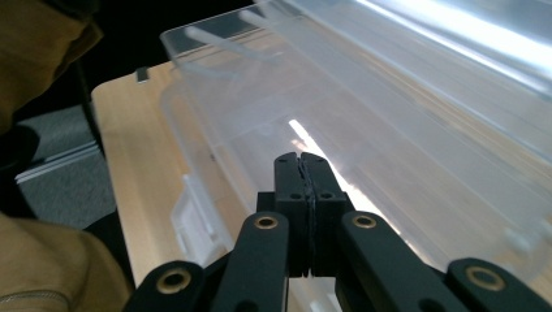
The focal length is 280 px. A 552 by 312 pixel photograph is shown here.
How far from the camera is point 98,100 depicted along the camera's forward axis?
0.472 meters

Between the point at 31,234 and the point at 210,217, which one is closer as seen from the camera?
the point at 210,217

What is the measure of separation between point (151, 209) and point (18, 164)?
182 mm

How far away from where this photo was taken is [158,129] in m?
0.419

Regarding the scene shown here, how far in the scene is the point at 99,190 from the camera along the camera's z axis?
1132mm

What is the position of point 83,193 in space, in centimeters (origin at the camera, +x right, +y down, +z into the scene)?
(-76.8, 14.6, 112.8)

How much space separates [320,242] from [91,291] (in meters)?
0.326

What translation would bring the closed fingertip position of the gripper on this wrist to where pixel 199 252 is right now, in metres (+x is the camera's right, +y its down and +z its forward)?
(-0.070, 0.070, 0.116)

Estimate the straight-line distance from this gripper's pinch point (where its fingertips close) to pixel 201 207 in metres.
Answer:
0.121

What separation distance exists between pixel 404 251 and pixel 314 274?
3.3cm

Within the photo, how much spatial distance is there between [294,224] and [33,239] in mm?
319

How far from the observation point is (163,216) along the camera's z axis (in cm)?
32.4

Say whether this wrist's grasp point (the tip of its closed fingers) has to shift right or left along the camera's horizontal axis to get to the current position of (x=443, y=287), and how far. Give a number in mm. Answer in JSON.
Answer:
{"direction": "right", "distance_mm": 21}

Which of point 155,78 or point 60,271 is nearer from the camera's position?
point 60,271

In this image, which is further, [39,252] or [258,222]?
[39,252]

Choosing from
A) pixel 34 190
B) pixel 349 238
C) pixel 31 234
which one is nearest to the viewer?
pixel 349 238

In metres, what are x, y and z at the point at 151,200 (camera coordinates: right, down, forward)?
(-0.148, 0.053, 0.339)

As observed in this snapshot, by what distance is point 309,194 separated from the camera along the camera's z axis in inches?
3.39

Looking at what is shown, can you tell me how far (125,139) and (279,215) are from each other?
402 millimetres

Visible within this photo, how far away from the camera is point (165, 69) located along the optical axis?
52.6 centimetres

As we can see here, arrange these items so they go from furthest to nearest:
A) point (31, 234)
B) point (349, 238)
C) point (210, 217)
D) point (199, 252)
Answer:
point (31, 234), point (199, 252), point (210, 217), point (349, 238)

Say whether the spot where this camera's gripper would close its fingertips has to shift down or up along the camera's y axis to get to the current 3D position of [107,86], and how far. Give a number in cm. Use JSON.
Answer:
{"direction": "up", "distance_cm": 13.3}

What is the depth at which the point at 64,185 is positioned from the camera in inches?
45.58

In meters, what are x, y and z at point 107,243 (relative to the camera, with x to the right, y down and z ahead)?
(-0.230, 0.119, 0.385)

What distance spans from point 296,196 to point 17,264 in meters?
0.289

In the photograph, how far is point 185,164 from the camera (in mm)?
374

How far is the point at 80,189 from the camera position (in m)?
1.142
